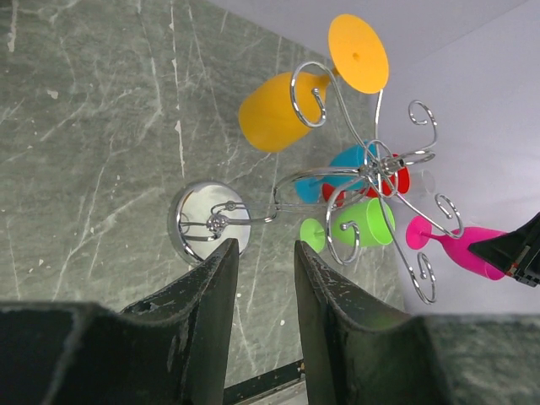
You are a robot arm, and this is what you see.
1. What's the distance from my viewpoint to point x=341, y=244?
A. 74.5 centimetres B. 44.1 centimetres
A
2. Guess how far point x=254, y=153 is from the lens.
A. 63.9 centimetres B. 31.0 centimetres
A
3. What distance separates point x=341, y=244 from point x=18, y=173?
A. 30.8 centimetres B. 59.6 centimetres
B
4. Tell me which of point x=93, y=268 and point x=353, y=356 sits nearer to the lens.
A. point x=93, y=268 B. point x=353, y=356
B
